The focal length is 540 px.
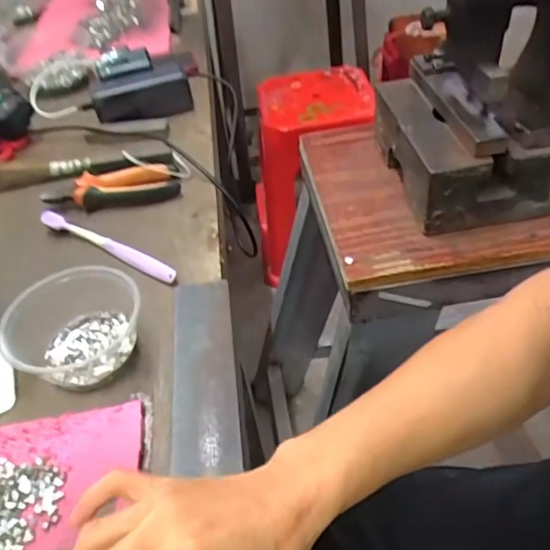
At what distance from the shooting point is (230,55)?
1556mm

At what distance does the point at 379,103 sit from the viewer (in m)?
0.639

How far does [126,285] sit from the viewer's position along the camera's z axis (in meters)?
0.445

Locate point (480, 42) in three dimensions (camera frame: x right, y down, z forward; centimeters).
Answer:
(19.9, -22.6, 52.3)

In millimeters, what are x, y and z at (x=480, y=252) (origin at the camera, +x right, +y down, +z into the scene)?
(207, -22, 542)

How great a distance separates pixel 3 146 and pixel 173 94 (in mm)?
236

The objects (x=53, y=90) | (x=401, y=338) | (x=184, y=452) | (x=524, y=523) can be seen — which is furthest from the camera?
(x=53, y=90)

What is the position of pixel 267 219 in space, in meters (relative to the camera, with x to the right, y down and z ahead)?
(-0.019, -0.151, 1.460)

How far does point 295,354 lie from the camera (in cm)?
107.2

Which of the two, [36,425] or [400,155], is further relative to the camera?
[400,155]

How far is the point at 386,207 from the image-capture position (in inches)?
24.23

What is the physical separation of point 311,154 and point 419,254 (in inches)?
9.25

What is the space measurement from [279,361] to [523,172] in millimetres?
666

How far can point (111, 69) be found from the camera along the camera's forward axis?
731 mm

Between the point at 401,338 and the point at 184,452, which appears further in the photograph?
the point at 401,338

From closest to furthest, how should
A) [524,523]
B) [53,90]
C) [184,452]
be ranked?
[184,452], [524,523], [53,90]

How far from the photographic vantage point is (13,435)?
1.286 feet

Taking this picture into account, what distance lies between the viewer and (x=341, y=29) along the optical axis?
1.875m

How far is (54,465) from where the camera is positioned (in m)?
0.369

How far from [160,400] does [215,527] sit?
0.534 ft

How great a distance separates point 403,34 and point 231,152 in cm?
68.7

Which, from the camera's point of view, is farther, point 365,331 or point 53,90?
point 53,90

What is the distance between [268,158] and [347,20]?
703 millimetres
